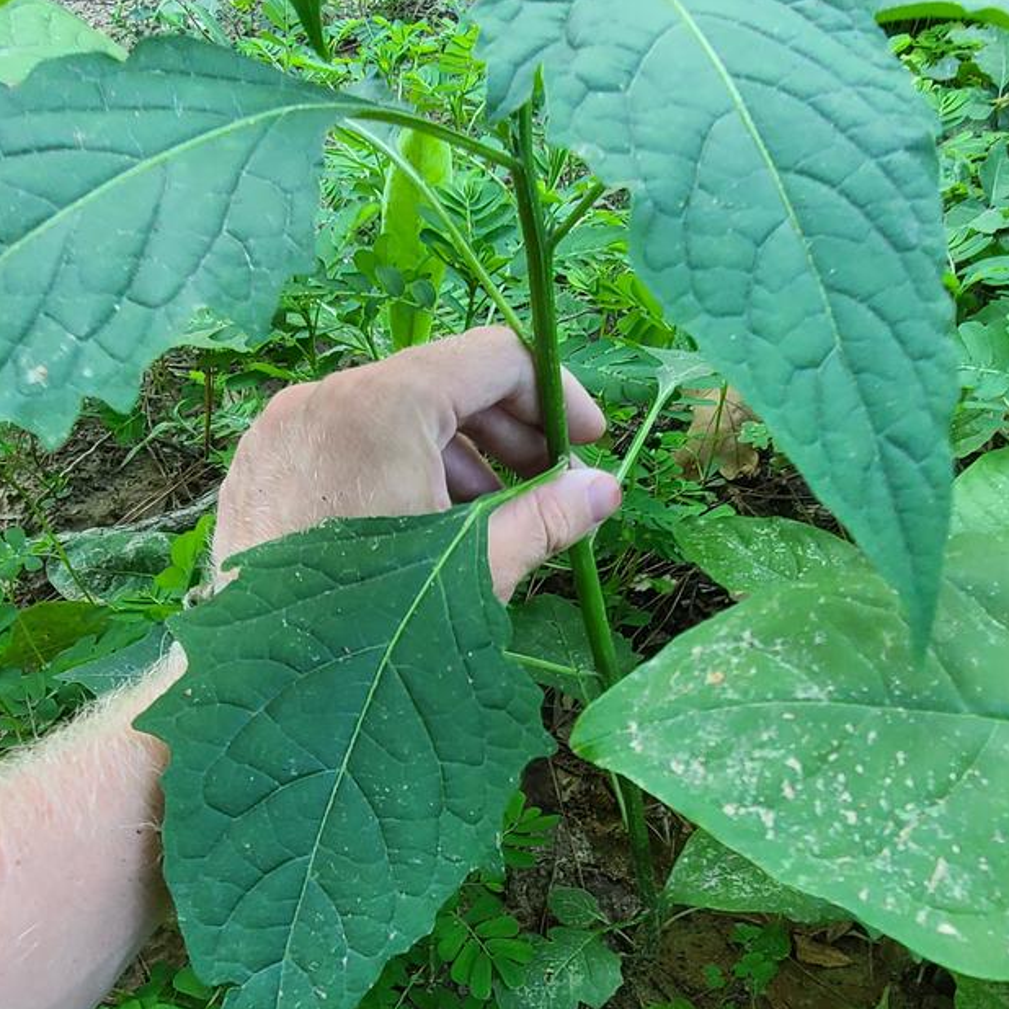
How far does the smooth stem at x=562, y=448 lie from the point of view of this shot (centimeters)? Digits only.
39.7

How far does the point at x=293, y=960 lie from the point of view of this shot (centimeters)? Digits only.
33.8

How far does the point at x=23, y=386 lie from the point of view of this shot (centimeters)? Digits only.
26.1

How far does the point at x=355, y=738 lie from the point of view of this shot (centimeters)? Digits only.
35.3

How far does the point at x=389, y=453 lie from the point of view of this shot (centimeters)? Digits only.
40.4

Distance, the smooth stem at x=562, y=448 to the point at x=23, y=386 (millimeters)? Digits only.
167

